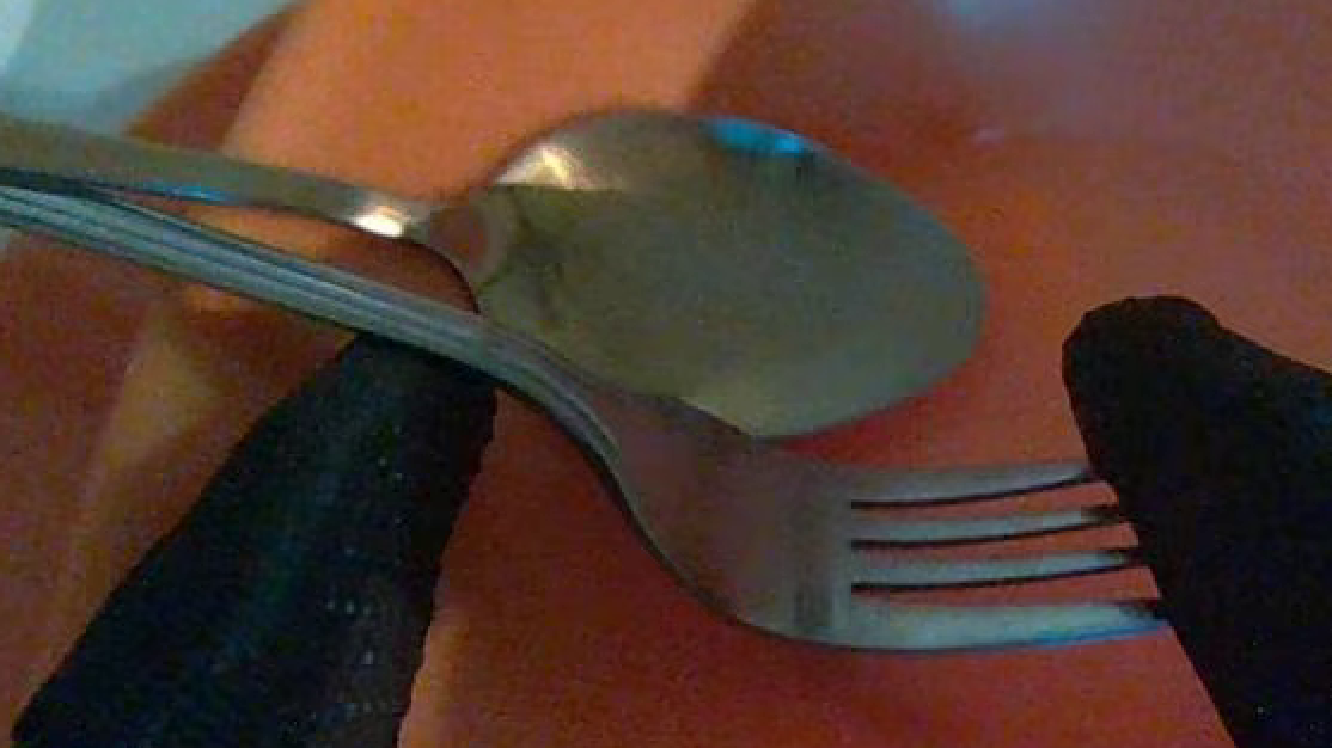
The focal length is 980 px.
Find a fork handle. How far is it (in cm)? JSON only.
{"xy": [223, 713], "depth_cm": 5.7}
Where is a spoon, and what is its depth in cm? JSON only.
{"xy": [711, 264], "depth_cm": 11.9}
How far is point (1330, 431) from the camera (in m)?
0.07
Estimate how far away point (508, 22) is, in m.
0.10
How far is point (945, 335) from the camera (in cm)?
12.7
